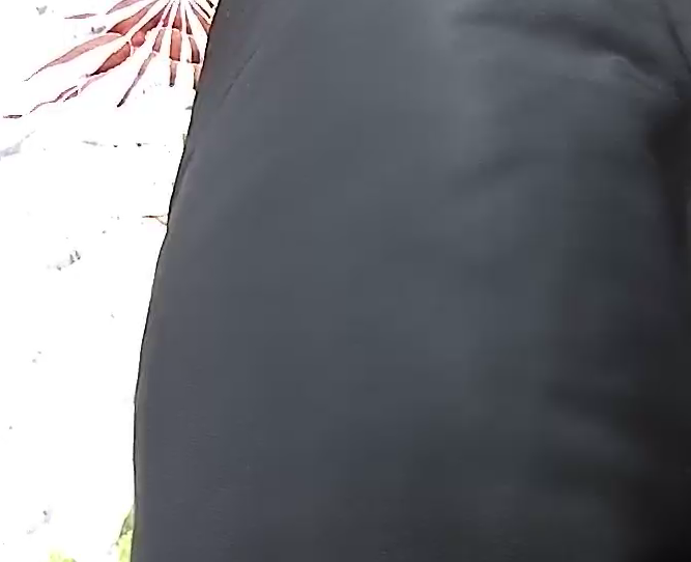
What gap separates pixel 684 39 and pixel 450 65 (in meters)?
0.067

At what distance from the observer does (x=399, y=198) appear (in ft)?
0.275

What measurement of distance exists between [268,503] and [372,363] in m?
0.020

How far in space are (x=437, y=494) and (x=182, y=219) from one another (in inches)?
2.45

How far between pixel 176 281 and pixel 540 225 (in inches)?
2.14

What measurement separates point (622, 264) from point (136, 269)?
11.5 centimetres

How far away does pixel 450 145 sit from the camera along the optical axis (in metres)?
0.087

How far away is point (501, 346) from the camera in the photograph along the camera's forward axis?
0.074 m

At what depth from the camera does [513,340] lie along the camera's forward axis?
0.244 ft

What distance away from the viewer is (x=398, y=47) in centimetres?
9.8

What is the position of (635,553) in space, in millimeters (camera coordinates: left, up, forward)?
(-34, -33, 67)

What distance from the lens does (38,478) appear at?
4.64 inches

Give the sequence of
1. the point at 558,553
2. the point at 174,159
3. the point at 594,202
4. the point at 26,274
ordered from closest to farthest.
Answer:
the point at 558,553
the point at 594,202
the point at 26,274
the point at 174,159

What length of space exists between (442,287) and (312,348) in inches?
0.69

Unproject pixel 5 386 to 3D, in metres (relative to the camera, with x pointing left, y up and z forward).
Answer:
(0.078, -0.020, 0.127)

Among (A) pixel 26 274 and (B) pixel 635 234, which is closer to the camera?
(B) pixel 635 234

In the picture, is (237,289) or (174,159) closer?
(237,289)

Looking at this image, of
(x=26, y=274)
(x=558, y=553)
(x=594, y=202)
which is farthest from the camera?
(x=26, y=274)

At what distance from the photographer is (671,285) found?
86mm

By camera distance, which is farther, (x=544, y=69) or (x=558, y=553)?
(x=544, y=69)

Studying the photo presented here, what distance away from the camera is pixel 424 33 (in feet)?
0.323

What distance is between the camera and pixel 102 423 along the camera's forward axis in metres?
0.129

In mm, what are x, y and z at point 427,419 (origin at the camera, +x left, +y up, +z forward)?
(-9, -16, 71)
